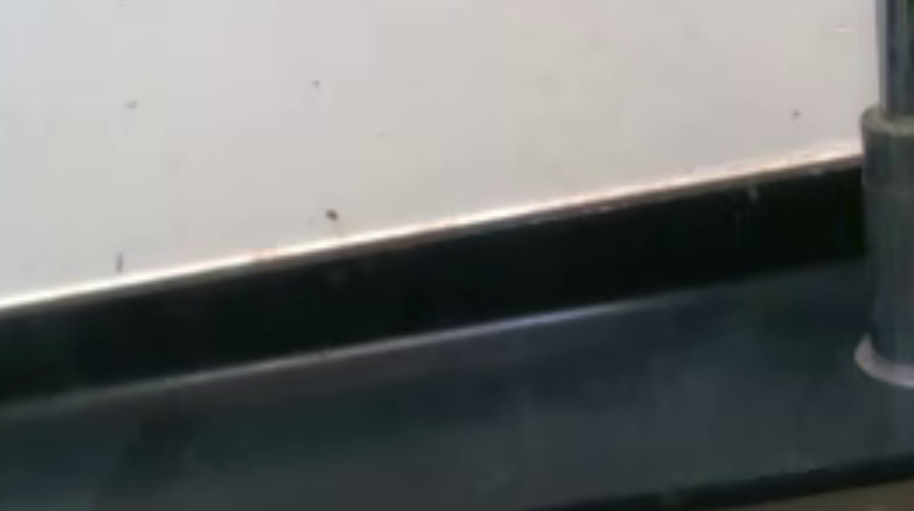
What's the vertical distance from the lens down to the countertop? 230 mm.
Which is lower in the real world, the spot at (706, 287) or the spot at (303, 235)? The spot at (706, 287).
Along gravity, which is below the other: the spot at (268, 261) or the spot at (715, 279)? The spot at (715, 279).
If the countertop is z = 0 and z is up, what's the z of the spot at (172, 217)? 69 mm.
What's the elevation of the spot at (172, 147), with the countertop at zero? 100 mm.
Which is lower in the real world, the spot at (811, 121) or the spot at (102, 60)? The spot at (811, 121).
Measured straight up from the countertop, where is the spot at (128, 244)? 61 mm.
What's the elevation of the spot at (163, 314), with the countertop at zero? 30 mm.
